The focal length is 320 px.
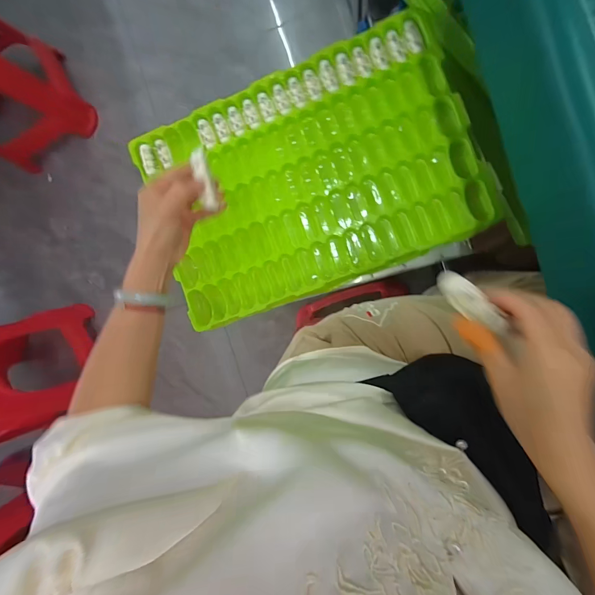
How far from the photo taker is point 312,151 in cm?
56.0

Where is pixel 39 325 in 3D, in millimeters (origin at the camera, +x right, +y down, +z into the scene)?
(-871, 91, 1131)

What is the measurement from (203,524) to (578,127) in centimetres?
40.0

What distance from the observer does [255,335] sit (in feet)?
3.94

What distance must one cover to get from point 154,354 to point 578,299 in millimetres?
440

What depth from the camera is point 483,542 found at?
209 millimetres

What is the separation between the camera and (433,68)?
51.4cm

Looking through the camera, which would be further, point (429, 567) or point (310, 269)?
point (310, 269)

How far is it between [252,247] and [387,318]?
300 mm

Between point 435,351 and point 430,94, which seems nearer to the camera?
point 435,351

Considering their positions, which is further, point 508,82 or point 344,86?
point 344,86

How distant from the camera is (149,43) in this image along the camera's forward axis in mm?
1197

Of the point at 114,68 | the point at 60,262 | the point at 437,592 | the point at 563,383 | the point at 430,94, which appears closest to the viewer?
the point at 437,592

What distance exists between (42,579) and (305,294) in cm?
47.8

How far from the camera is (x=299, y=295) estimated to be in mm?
584

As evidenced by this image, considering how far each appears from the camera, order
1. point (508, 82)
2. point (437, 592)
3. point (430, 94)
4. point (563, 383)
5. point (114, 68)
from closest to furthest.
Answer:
point (437, 592) < point (563, 383) < point (508, 82) < point (430, 94) < point (114, 68)

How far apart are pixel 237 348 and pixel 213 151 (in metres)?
0.77

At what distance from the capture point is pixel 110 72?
1205mm

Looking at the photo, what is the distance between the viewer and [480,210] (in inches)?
20.55

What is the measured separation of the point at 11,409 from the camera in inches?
38.76

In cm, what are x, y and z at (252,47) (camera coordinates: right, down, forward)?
(-16.6, -94.6, 117.1)

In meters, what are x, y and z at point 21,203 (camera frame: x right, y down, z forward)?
(-1.252, -0.432, 1.499)

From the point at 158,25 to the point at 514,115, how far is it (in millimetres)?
1447
